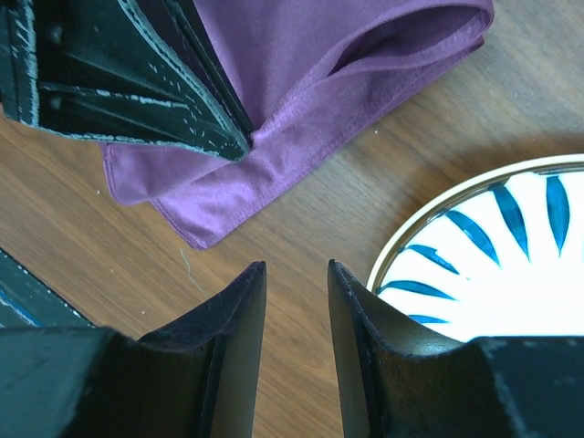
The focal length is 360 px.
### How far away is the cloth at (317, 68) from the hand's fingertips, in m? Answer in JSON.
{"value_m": 0.102}

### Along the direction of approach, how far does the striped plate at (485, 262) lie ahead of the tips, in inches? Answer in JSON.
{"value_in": 1.1}

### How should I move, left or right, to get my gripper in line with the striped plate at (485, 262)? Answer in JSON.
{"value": "right"}

